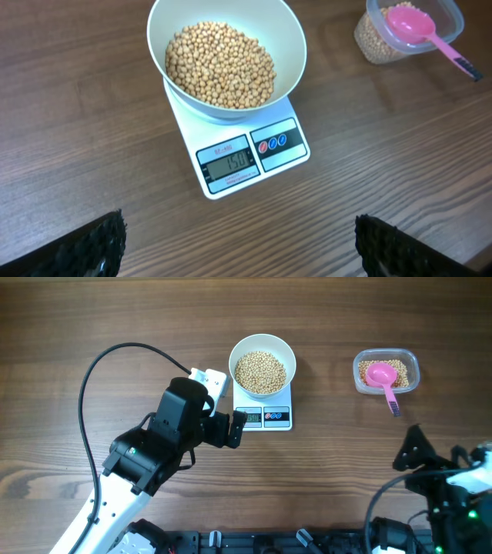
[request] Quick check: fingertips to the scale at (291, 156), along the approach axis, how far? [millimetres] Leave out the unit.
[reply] 217
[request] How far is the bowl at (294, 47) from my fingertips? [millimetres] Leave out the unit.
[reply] 251
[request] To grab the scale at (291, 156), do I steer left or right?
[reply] right
